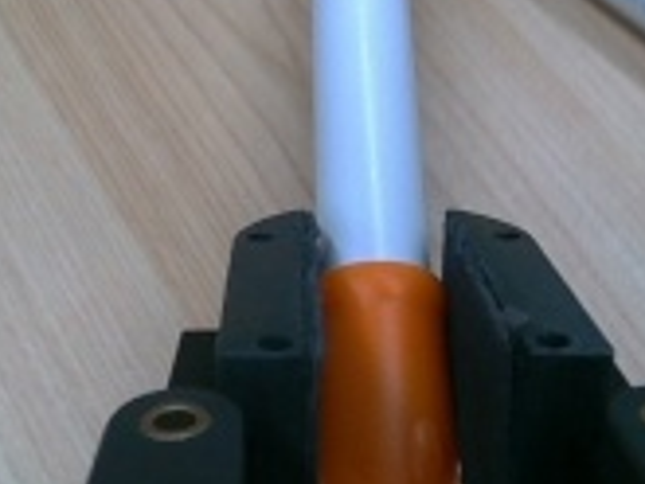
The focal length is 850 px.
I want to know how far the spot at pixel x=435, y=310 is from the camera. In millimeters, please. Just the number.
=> 93
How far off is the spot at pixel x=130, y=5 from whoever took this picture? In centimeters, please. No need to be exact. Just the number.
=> 15
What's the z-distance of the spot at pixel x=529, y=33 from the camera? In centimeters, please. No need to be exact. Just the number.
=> 15
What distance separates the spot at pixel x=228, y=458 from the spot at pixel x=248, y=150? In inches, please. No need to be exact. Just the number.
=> 3
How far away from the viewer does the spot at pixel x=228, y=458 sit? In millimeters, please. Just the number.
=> 63
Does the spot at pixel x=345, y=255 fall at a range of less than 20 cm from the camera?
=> Yep.
